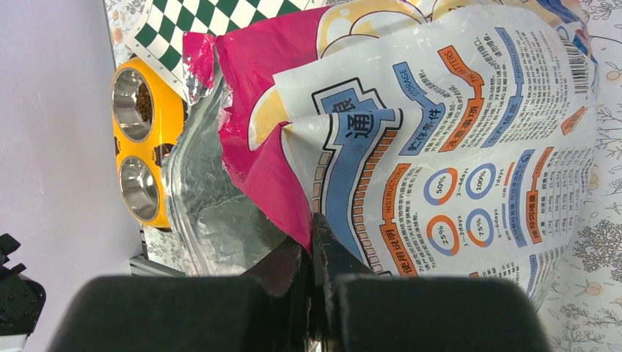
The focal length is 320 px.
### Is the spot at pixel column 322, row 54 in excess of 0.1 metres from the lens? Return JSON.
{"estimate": true}

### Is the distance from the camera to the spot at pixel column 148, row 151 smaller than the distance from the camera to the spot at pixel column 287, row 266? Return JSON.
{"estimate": false}

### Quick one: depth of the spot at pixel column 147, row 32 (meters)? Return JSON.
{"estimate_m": 0.594}

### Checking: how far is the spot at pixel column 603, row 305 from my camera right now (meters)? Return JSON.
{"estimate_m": 0.330}

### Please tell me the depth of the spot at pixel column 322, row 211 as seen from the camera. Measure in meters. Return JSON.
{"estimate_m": 0.146}

